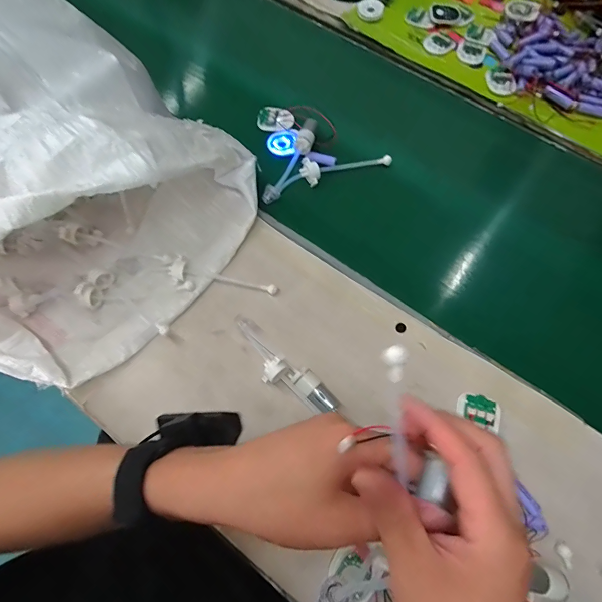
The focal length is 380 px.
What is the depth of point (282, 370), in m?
0.428
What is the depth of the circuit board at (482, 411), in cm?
43.4
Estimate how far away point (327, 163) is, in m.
0.578
